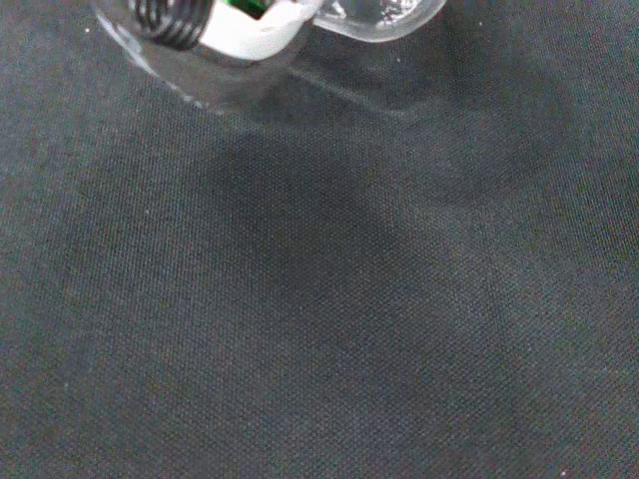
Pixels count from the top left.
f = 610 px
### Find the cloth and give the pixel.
x=319, y=300

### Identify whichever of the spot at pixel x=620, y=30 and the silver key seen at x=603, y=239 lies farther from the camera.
Not in the image.

